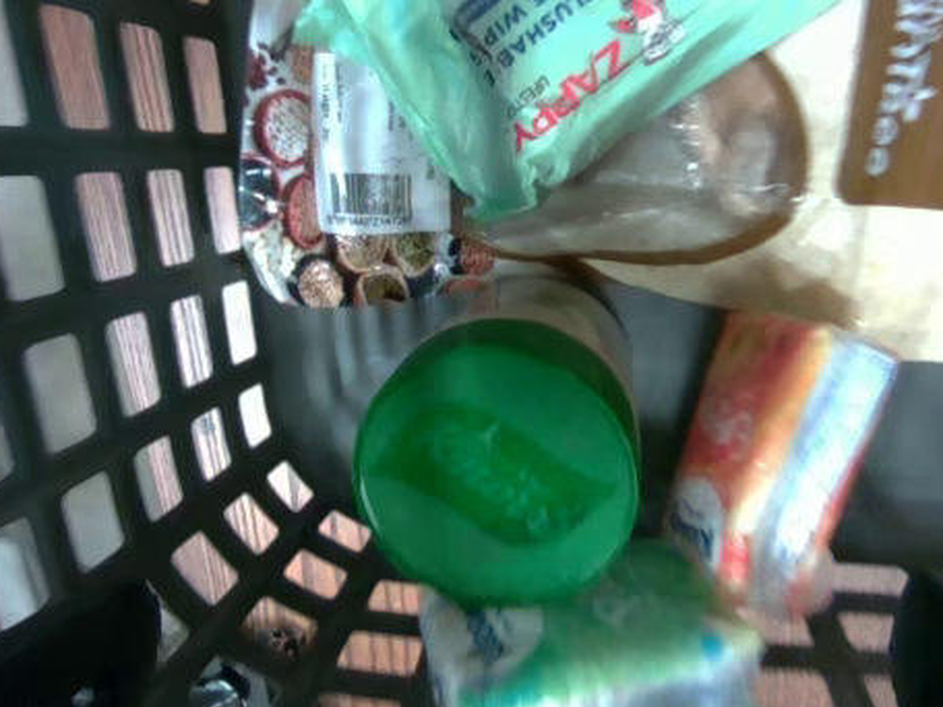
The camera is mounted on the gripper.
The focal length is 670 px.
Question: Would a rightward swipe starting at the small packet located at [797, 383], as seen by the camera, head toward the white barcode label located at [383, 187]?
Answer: no

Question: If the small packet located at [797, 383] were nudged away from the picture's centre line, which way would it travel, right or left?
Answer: right

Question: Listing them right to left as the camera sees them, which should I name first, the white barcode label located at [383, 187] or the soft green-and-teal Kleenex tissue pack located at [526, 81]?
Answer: the soft green-and-teal Kleenex tissue pack

